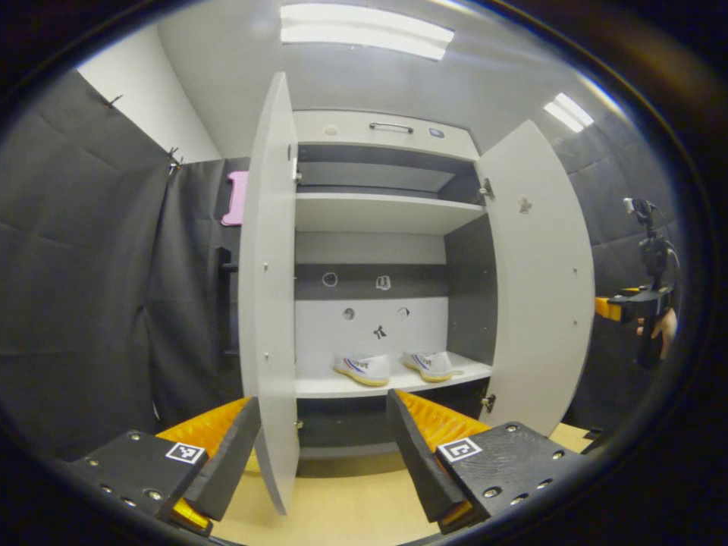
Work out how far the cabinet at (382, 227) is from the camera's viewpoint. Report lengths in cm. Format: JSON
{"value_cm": 75.9}

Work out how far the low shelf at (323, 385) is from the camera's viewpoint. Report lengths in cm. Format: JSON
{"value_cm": 50.8}

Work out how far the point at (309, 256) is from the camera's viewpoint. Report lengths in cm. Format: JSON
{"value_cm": 74.5}

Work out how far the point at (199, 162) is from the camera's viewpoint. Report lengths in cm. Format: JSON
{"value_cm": 96.9}

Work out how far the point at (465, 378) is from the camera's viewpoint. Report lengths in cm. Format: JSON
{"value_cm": 51.0}

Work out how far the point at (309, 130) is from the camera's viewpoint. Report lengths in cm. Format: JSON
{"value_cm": 52.1}

